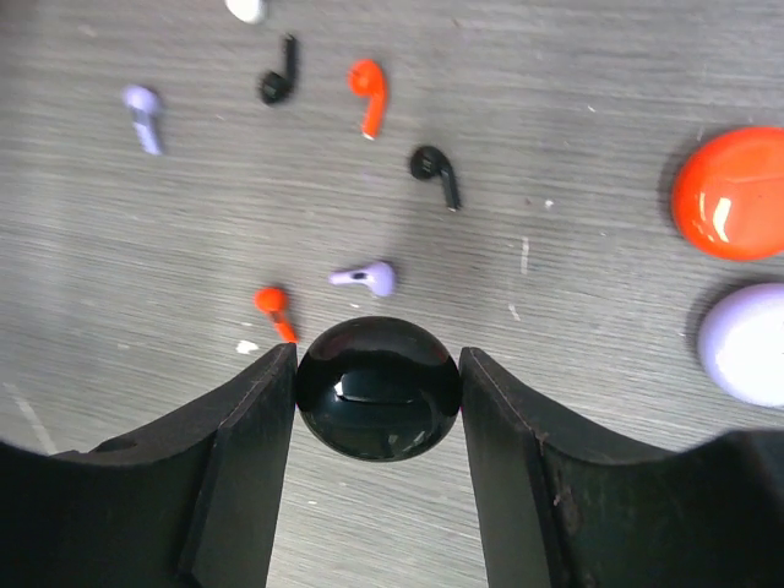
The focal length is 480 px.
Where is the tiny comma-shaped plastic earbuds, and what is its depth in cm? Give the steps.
Location: (370, 92)
Edge pixels: (360, 60), (379, 128)
Apparent size = √((379 − 360)² + (128 − 60)²) = 71 px
Actual size ≈ 3.0 cm
Depth = focal length × actual size / apparent size = 480 × 3.0 / 71 = 20.3 cm
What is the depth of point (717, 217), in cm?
17.9
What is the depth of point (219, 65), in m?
0.235
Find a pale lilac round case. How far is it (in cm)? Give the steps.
Location: (747, 344)
Edge pixels: (740, 289), (740, 399)
Apparent size = 399 − 289 = 110 px
Actual size ≈ 4.4 cm
Depth = focal length × actual size / apparent size = 480 × 4.4 / 110 = 19.2 cm
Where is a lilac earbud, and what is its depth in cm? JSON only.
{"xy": [364, 278], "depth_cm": 22.4}
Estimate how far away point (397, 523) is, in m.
0.262
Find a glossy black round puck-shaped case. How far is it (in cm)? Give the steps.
Location: (377, 387)
Edge pixels: (297, 388), (461, 388)
Apparent size = 461 − 297 = 164 px
Actual size ≈ 4.7 cm
Depth = focal length × actual size / apparent size = 480 × 4.7 / 164 = 13.8 cm
